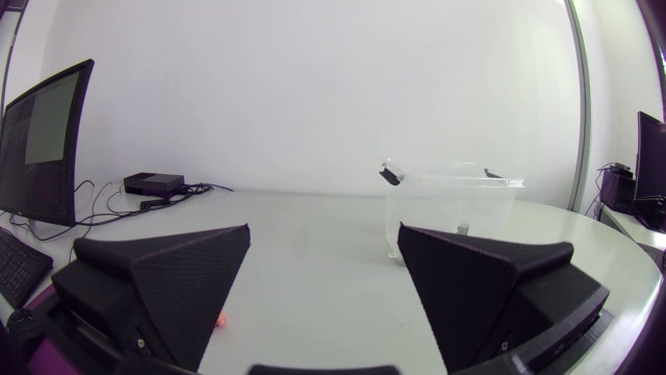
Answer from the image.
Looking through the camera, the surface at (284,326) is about 254mm away.
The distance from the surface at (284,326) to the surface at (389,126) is 679mm.
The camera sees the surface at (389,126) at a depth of 767mm.
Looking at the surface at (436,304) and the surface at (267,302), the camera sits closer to the surface at (436,304).
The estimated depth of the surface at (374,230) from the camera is 554mm.
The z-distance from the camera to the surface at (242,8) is 684mm.
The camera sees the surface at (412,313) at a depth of 276mm.
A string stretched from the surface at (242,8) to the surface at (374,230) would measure 860mm.
